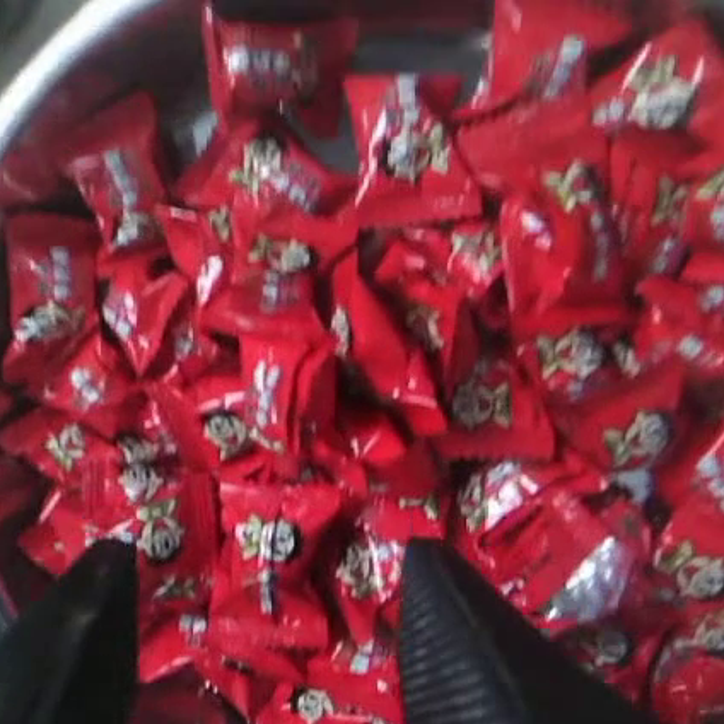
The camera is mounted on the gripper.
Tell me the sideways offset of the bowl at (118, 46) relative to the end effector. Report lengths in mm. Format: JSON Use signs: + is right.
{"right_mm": -33}
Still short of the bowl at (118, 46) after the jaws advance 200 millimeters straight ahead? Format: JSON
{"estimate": false}
